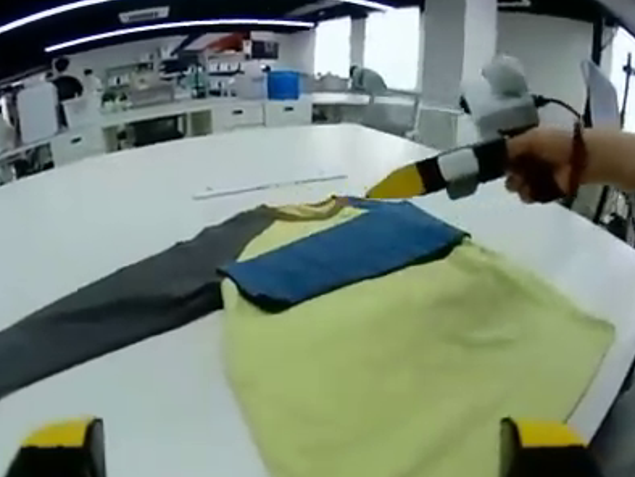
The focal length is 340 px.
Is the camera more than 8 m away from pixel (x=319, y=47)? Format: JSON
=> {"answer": false}
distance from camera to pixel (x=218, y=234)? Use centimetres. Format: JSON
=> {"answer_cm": 40.9}
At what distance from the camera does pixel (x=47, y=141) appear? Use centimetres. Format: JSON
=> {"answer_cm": 168.1}
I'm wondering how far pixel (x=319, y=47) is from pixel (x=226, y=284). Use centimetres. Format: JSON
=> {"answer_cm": 692.9}
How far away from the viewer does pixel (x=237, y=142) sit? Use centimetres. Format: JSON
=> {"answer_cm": 96.7}
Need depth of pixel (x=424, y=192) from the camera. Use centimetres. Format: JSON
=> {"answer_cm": 32.9}
